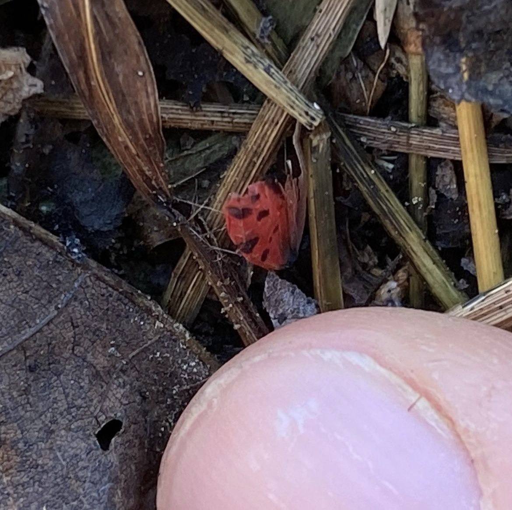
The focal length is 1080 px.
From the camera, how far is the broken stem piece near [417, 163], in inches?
That's 2.1 in.
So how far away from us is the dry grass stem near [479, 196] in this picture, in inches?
The dry grass stem near [479, 196] sits about 2.1 in away.
